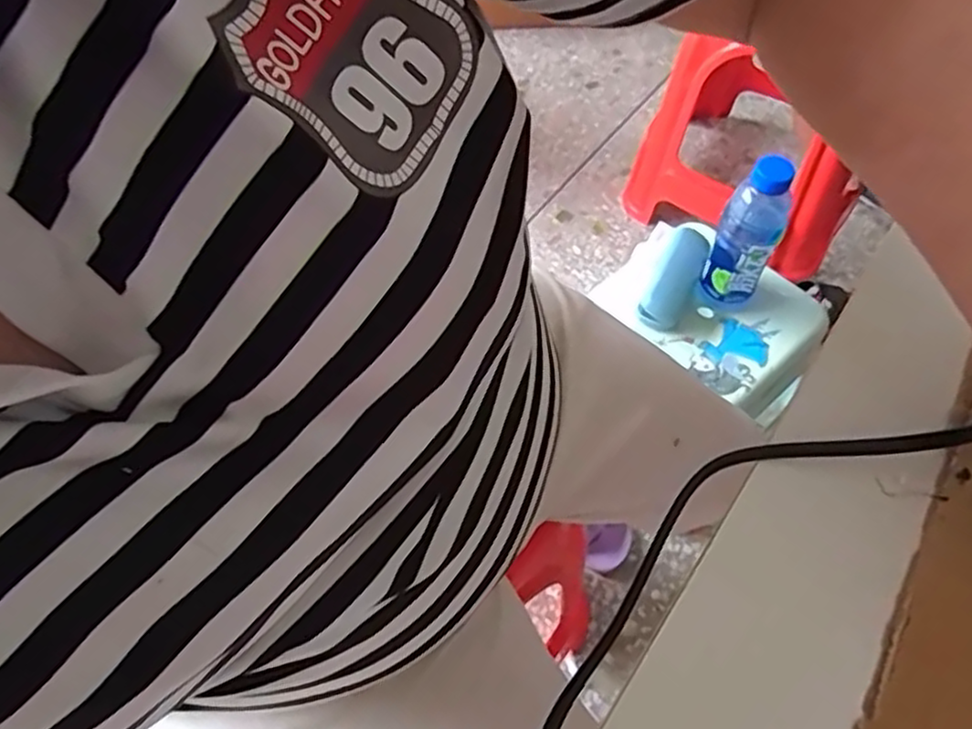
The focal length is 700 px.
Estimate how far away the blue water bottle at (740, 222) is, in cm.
79.7
